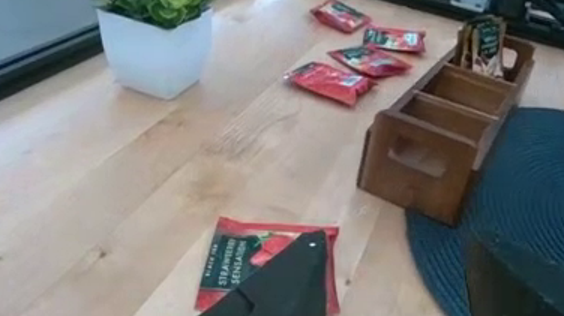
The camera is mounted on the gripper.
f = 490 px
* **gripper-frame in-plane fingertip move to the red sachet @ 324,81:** 33 mm to the left, 36 mm down
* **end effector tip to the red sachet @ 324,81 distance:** 368 mm
